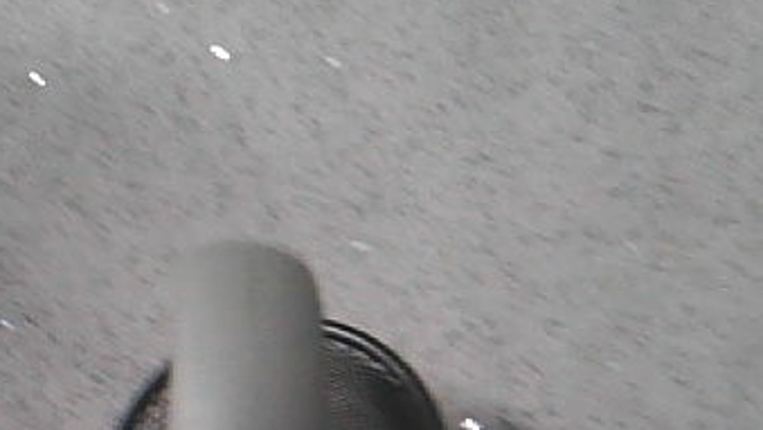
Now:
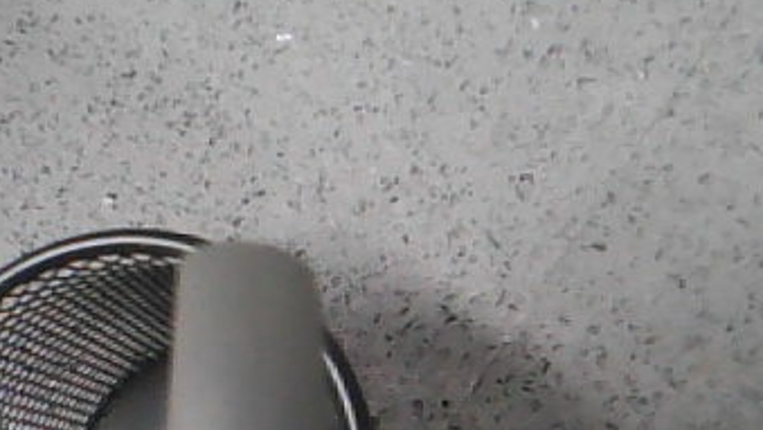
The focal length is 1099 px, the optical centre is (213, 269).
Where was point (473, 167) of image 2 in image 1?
[511, 318]
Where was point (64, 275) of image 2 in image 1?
hidden
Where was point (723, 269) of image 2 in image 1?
[713, 370]
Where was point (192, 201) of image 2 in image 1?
hidden
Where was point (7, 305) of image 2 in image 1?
hidden
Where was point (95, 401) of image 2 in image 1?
out of view
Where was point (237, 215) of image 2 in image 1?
hidden
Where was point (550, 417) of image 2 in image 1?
out of view
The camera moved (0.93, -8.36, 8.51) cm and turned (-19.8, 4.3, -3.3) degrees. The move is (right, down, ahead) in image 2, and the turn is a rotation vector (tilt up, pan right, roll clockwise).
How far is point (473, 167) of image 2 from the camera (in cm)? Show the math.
Match in image 1: (511, 318)
Lens distortion: small
Without the rotation = (511, 318) rotated by (19.8, -4.3, 3.3) degrees = (442, -54)
Disparity in y = -54 − 167 = -221 px
Pixels from centre = -54 − 269 = -323 px
Depth = (focal length × move down − pixels from centre × move ahead) / disparity = (1099 × (-8.36) − (-323) × 8.51) / (-221) = (-9187.64 − (-2748.73)) / (-221) = -6438.91 / (-221) = 29.1 cm
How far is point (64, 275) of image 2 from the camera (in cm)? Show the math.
Match in image 1: hidden, so can't triangulate
Estimated depth ≈ 21.2 cm
